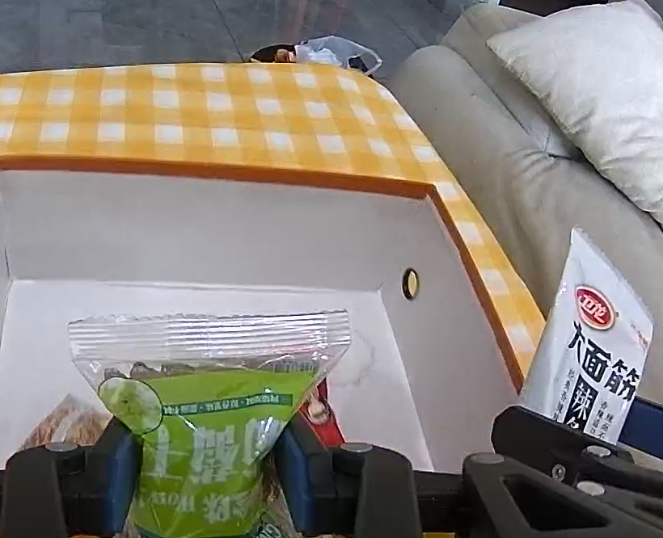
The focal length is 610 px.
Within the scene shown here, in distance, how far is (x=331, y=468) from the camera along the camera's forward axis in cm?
11.1

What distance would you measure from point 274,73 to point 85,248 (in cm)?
38.2

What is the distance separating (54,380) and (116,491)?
279 mm

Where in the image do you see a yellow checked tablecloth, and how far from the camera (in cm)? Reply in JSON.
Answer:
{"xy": [131, 119], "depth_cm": 54.8}

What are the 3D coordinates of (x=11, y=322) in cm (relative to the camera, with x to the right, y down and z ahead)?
(-21.1, 3.6, 36.0)

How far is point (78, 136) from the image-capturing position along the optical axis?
51.3 centimetres

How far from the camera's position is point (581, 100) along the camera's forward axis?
71.7 cm

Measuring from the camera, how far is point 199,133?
0.561m

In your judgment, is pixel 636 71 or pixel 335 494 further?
pixel 636 71

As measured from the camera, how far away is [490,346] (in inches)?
13.32

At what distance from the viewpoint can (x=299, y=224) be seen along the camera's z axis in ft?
1.327

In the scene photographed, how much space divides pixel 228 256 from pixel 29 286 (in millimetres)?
142

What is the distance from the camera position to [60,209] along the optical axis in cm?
34.8

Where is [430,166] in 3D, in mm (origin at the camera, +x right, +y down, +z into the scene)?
(108, -109, 635)

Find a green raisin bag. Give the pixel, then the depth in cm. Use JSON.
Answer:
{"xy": [212, 426], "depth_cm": 12.6}

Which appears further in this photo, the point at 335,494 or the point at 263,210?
the point at 263,210

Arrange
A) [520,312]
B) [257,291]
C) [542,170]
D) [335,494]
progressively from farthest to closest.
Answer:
[542,170]
[520,312]
[257,291]
[335,494]

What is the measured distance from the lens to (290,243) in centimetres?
41.7

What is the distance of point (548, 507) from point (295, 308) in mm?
360

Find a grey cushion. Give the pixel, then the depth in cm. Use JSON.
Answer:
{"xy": [615, 112], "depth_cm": 70.1}
